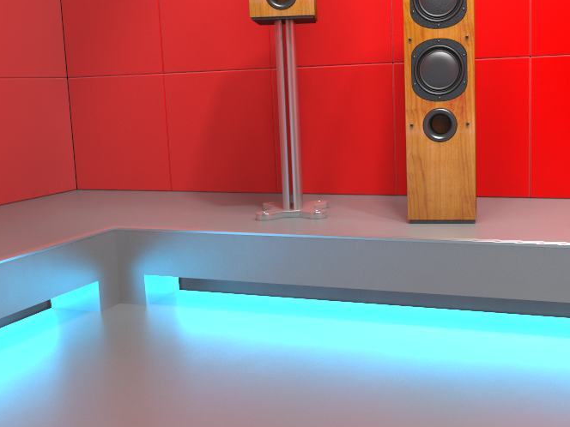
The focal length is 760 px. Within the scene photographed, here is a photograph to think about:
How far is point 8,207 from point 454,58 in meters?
1.85

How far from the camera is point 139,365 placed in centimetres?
193

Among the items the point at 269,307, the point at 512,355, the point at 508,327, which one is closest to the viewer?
the point at 512,355

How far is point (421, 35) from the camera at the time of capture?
2189 mm

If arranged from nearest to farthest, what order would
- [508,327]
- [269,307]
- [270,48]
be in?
[508,327]
[269,307]
[270,48]

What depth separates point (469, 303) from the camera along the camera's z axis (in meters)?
2.23

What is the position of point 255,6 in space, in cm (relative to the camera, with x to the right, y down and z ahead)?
(-9, -65, 237)

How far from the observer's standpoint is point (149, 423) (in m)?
1.59

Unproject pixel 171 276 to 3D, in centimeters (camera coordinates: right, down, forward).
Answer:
(-35, 20, 241)

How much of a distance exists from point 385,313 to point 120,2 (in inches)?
72.7

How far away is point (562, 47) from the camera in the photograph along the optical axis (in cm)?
255

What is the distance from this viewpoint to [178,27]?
3.16 m

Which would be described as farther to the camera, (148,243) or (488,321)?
(148,243)

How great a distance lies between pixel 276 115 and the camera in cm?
304

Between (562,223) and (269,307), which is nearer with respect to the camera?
(562,223)

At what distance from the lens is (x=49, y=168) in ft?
11.0

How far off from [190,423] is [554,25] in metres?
1.82

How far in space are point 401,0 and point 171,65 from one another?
102cm

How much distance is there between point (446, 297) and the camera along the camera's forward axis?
226 centimetres

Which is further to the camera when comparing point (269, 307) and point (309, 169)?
point (309, 169)

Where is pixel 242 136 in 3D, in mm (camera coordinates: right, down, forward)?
(-172, -313, 3119)

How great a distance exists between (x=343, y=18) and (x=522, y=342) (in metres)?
1.47

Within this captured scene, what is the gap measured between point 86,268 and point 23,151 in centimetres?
107
